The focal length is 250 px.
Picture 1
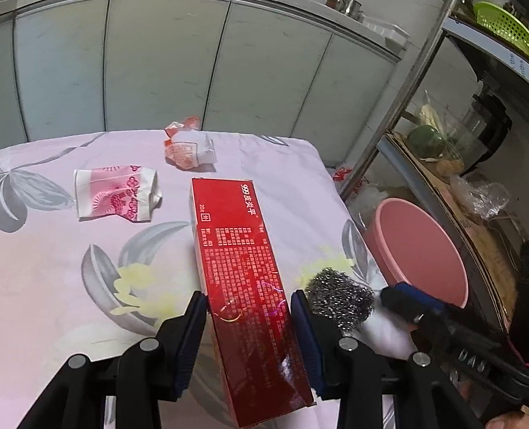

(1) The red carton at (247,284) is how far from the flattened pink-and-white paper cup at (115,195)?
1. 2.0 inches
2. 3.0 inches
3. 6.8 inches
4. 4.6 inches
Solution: 3
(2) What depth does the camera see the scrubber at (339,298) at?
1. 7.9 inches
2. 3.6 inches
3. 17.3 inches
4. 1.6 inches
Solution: 1
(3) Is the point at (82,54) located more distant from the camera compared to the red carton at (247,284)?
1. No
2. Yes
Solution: 2
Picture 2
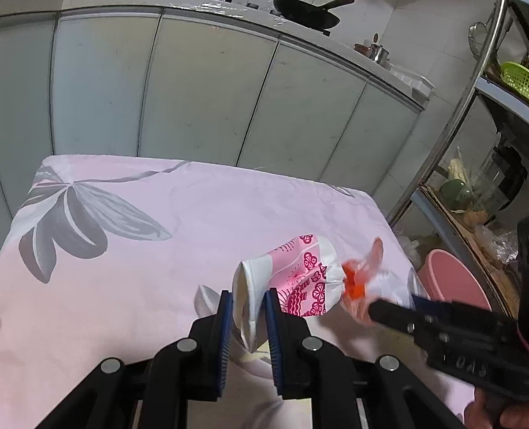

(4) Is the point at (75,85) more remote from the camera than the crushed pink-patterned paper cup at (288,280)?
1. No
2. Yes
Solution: 2
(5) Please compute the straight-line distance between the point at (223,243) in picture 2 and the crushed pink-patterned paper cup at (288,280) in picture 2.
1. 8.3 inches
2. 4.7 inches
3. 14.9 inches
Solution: 2
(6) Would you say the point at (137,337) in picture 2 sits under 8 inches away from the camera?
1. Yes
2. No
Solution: 1
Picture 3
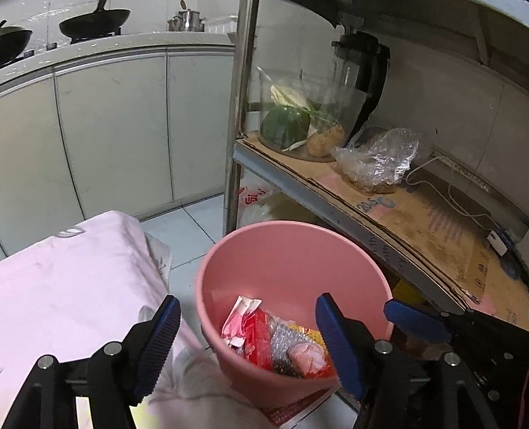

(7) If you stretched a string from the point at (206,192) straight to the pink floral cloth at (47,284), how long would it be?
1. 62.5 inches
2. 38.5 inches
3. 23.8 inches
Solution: 2
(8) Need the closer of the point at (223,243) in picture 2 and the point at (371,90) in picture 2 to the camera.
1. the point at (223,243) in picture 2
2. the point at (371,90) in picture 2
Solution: 1
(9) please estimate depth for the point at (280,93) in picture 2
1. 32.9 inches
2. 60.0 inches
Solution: 1
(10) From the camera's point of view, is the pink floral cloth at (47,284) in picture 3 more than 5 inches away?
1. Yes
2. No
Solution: 1
